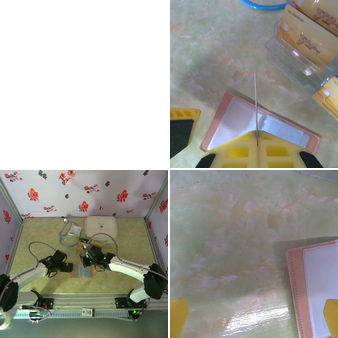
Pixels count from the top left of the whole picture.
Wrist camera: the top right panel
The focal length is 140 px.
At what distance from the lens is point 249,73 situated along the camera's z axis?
239 millimetres

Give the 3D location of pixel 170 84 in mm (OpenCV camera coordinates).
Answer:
(-172, 0, 279)

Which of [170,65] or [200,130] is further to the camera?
[170,65]

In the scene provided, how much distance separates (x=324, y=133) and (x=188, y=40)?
307mm

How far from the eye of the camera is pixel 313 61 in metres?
0.18

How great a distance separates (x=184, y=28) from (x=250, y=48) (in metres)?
0.17

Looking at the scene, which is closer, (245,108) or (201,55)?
(245,108)

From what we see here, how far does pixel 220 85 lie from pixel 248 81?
5.3 cm

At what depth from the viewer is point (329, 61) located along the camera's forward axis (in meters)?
0.16

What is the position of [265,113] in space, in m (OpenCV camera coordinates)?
(0.017, 0.045, 0.211)

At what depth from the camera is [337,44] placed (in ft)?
0.49

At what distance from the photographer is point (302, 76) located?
0.21 meters

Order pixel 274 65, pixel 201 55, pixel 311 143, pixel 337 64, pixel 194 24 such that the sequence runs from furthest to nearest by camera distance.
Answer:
pixel 194 24 > pixel 201 55 > pixel 274 65 > pixel 311 143 > pixel 337 64

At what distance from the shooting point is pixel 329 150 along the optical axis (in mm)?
185

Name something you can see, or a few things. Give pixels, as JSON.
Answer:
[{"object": "clear stand", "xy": [292, 66]}]

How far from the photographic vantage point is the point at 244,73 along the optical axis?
0.24m

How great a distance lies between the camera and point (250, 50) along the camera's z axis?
248mm

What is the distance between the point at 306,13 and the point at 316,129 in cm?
15.5
